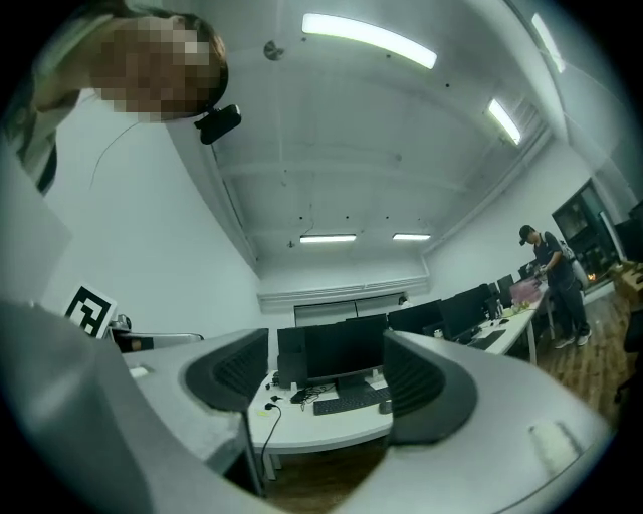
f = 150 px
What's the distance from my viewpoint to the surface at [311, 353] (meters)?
Roughly 0.80 m
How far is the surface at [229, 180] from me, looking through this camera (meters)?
Roughly 2.21 m
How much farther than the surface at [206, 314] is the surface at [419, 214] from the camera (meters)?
Roughly 2.16 m
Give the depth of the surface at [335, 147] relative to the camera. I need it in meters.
Roughly 2.02 m
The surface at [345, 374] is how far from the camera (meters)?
Roughly 0.75 m
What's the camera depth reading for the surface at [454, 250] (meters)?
Roughly 3.40 m
